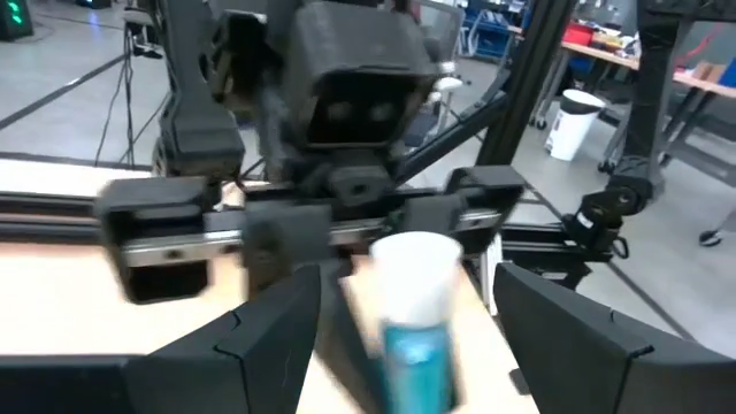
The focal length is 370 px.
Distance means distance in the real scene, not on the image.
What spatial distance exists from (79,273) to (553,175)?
342.8 cm

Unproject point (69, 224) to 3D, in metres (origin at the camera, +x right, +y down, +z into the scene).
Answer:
(-0.353, 0.016, 0.431)

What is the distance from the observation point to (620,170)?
0.544 m

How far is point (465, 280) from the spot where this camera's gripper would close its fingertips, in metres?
0.428

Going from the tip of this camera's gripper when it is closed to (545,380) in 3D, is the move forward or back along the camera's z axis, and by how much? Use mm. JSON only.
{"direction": "back", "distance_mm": 29}

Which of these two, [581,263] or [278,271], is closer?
[278,271]

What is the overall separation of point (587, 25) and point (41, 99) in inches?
193.06

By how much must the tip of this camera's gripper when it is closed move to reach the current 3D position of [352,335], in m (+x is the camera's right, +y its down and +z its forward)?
(-0.016, 0.021, 0.010)

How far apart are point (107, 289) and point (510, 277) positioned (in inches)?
16.79

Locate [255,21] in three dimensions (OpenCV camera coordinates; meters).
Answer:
(-0.065, -0.106, 0.207)

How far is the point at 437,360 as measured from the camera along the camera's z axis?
9.6 cm

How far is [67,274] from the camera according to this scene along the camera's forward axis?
0.389 metres

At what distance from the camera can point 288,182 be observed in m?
0.155

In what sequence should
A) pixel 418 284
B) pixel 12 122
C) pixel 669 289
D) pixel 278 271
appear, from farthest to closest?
pixel 12 122 > pixel 669 289 > pixel 278 271 > pixel 418 284

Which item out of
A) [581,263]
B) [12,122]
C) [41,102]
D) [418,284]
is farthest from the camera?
[41,102]

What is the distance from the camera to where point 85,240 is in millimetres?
425

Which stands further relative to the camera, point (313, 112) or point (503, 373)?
point (503, 373)

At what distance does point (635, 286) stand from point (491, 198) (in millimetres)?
2392

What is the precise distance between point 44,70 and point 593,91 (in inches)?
200.18

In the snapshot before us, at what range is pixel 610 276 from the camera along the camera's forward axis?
2.111 metres

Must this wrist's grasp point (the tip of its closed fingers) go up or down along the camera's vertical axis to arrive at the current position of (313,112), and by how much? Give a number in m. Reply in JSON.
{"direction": "up", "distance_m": 0.055}

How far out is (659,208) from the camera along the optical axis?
3.109 m

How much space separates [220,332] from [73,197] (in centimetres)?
53.4

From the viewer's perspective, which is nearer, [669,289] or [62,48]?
[669,289]

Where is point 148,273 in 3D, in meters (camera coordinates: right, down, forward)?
(-0.085, 0.024, 0.142)

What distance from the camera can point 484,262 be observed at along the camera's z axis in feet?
1.610

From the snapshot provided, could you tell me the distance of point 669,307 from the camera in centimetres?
195.0
